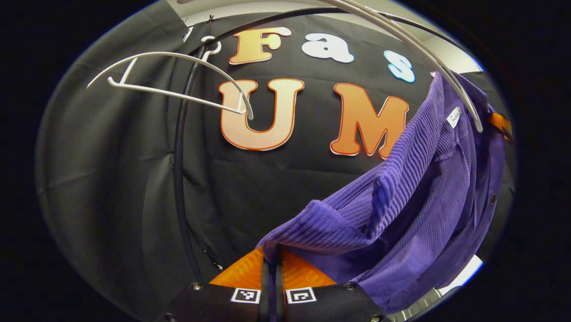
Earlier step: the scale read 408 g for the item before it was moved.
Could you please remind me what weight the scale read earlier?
408 g

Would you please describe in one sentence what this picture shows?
A wide-angle view past orange gripper fingers shows a purple ribbed garment draped on the right and a white hanger-like frame on the left, in front of a black cloth backdrop with large decorative letters.

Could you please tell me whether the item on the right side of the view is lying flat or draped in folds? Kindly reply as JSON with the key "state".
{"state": "draped in folds"}

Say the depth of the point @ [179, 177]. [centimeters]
22.6 cm

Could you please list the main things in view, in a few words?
Purple ribbed garment, white hanger-like frames, decorative letters, black backdrop, orange gripper fingers

